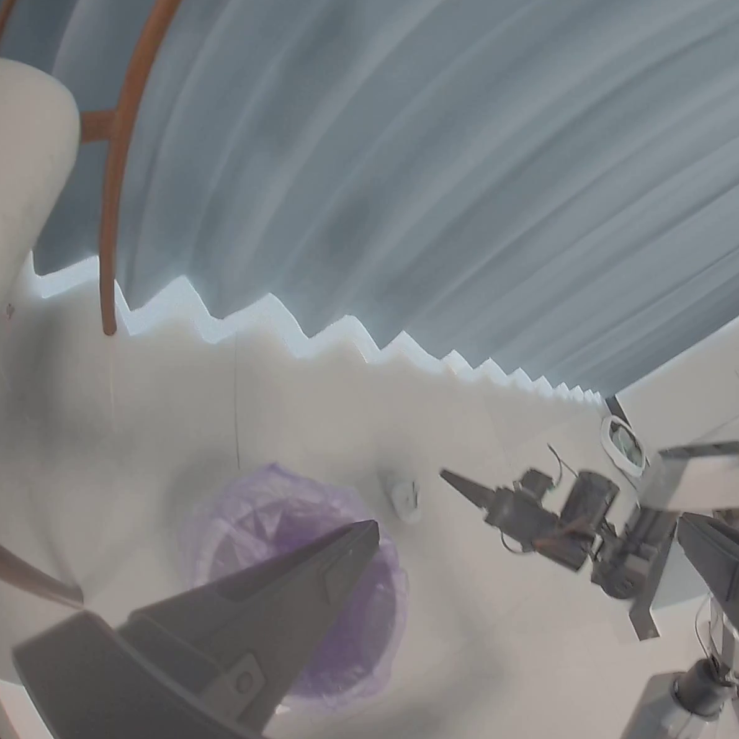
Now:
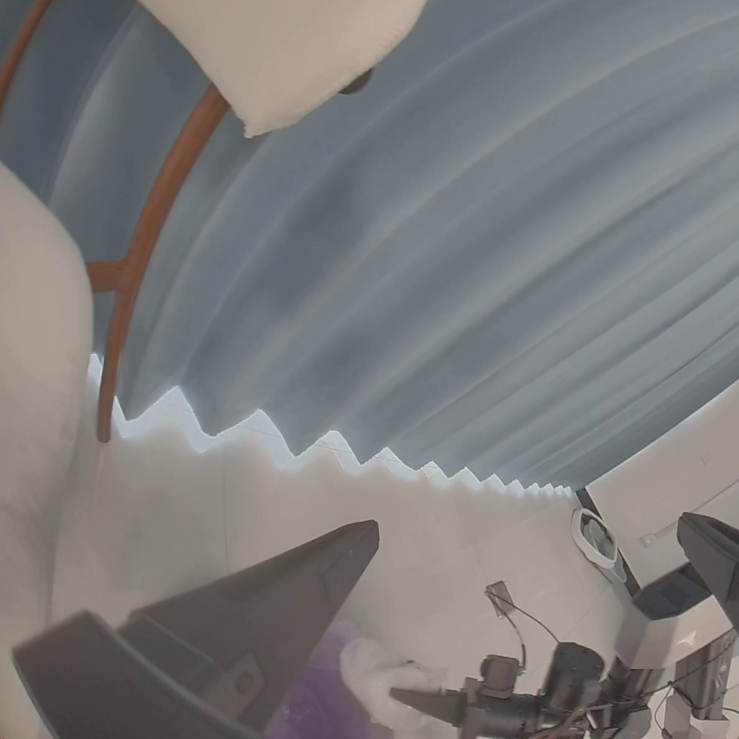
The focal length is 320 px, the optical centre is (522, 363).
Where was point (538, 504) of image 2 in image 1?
[567, 409]
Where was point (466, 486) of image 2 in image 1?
[493, 380]
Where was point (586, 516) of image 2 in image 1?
[615, 424]
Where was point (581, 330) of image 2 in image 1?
[613, 194]
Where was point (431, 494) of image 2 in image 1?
[456, 387]
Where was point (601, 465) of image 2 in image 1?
[632, 369]
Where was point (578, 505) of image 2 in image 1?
[607, 412]
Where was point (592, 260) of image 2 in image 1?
[623, 109]
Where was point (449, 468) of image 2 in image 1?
[473, 359]
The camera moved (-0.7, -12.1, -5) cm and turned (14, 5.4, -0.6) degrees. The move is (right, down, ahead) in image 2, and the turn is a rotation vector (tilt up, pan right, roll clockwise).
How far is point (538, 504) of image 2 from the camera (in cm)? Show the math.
Same point in image 1: (567, 409)
Lens distortion: too large to triangulate
Depth by eye ≈ 163.7 cm
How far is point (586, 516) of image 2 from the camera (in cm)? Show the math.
Same point in image 1: (615, 424)
Lens distortion: too large to triangulate
Depth by eye ≈ 198.6 cm
